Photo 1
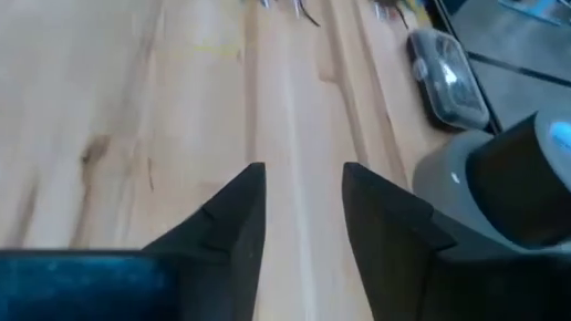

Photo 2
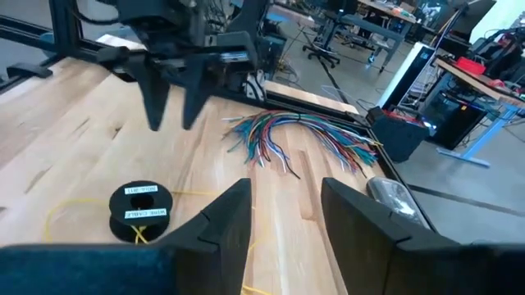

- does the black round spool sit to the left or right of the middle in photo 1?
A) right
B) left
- A)
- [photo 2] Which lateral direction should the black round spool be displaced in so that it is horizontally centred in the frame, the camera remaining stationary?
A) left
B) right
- B)
